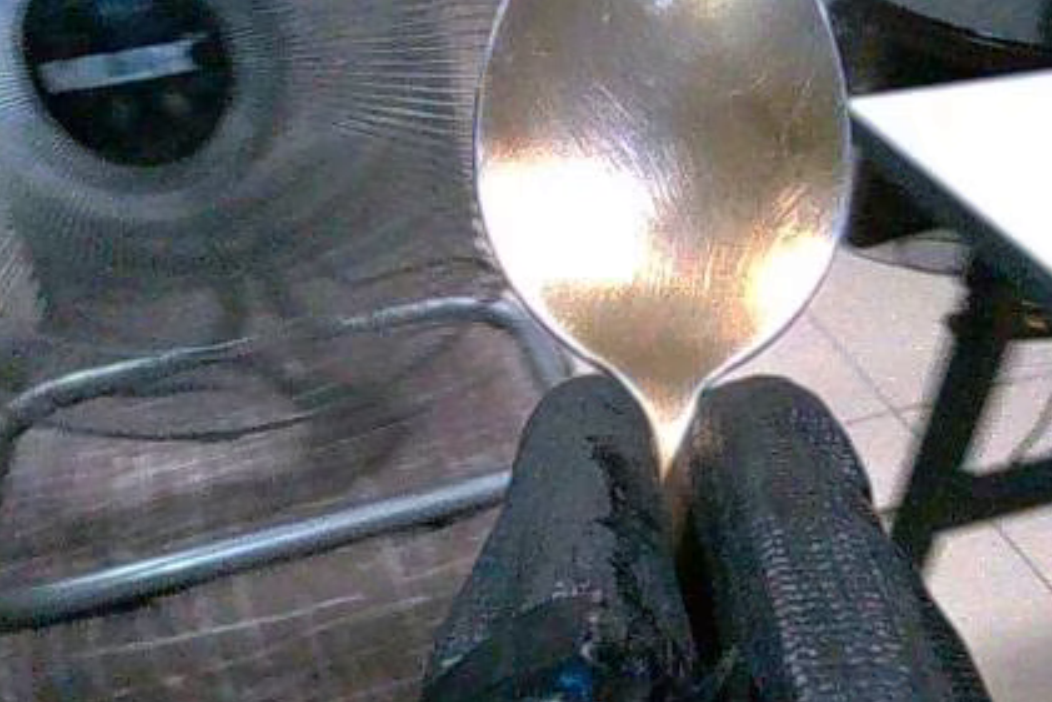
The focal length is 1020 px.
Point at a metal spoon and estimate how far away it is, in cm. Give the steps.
Location: (660, 126)
Edge pixels: (506, 272), (818, 6)
Size in pixels = sqrt((818 - 506)^2 + (272 - 6)^2) = 410 px
Actual size ≈ 4.5 cm
Distance = focal length * actual size / size in pixels = 1020 * 4.5 / 410 = 11.2 cm
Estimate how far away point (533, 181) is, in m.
0.112
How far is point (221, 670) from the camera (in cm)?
57.5
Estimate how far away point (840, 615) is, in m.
0.061
